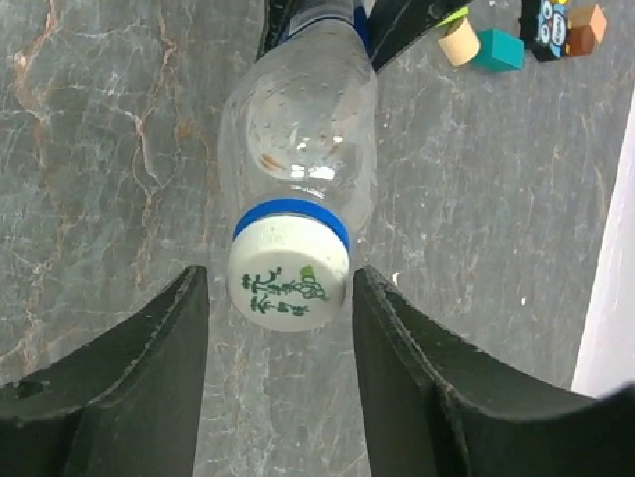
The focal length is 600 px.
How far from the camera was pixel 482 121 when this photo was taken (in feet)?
1.763

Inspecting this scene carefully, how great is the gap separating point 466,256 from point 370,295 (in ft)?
1.420

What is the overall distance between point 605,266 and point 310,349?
0.472 metres

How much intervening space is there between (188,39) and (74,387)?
0.291 meters

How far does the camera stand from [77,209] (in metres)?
0.297

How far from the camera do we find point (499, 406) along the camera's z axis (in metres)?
0.066

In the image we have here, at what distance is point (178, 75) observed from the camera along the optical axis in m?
0.329

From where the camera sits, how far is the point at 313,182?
0.534 feet

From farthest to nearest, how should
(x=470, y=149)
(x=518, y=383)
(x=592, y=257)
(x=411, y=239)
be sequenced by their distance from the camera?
1. (x=592, y=257)
2. (x=470, y=149)
3. (x=411, y=239)
4. (x=518, y=383)

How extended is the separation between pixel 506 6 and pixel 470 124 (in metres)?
0.125

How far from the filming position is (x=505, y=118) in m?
0.563

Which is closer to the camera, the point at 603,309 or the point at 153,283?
the point at 153,283

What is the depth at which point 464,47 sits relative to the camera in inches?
19.19

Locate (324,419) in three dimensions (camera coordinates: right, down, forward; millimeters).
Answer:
(4, 127, 432)

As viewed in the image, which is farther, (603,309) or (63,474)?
(603,309)

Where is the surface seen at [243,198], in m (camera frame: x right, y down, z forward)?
(-0.021, -0.011, 0.166)

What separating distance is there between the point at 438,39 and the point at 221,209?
9.74 inches

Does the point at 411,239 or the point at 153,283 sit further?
the point at 411,239

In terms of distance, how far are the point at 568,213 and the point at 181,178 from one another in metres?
0.480

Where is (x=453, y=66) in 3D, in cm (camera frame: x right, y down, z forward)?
(11.3, -14.4, 50.0)

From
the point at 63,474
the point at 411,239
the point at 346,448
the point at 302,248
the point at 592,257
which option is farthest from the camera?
the point at 592,257

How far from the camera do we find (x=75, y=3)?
0.286 meters

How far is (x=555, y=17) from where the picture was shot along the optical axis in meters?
0.577
